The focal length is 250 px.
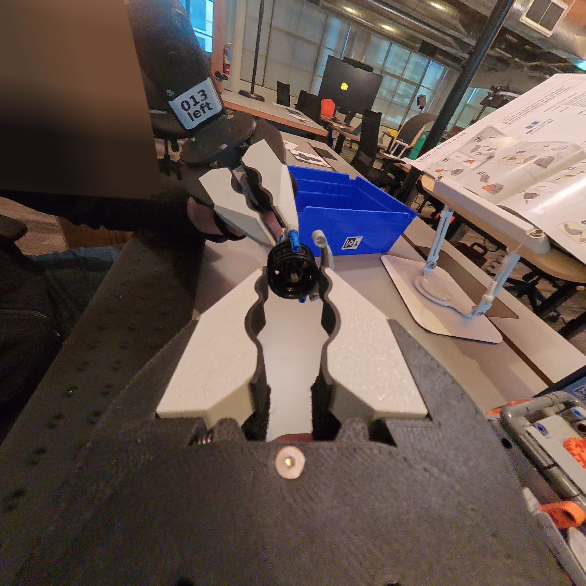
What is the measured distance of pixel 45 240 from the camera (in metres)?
1.372

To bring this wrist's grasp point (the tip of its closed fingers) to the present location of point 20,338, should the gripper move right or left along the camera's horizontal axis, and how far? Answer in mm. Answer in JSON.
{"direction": "left", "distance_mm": 299}

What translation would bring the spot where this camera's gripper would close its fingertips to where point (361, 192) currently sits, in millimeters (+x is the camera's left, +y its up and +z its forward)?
(-174, 240, 472)

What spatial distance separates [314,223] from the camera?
40.0cm

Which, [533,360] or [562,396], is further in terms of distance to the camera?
[533,360]

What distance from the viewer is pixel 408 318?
1.316ft

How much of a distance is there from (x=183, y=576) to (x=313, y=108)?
4.912 meters

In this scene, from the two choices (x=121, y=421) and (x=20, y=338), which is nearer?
(x=121, y=421)

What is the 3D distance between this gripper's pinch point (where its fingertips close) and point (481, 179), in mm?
407

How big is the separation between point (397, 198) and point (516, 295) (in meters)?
1.877

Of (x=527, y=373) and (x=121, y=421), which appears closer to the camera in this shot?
(x=121, y=421)

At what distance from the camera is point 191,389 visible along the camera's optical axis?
0.221ft

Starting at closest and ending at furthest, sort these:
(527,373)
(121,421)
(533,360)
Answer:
1. (121,421)
2. (527,373)
3. (533,360)

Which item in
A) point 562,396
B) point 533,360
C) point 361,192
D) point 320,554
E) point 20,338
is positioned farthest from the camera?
point 361,192

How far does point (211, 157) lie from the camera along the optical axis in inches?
8.14

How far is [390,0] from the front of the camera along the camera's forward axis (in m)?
4.305

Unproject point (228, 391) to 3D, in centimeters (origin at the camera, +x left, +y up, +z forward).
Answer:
(1.8, -2.7, 6.7)

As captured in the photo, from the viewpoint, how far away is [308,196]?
600mm

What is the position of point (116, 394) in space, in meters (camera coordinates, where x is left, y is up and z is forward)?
(0.139, -0.080, 0.193)

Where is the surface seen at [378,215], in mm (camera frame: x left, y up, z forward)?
(-159, 143, 456)

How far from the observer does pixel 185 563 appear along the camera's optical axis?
3.8 cm

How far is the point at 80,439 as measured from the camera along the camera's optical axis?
6.56 inches

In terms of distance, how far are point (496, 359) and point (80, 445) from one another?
0.503 metres

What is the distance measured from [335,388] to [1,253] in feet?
1.422

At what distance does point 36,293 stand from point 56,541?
40.0 centimetres

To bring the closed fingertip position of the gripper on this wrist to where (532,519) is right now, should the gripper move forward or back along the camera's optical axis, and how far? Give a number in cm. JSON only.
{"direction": "back", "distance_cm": 10.7}

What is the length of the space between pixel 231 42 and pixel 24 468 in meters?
7.042
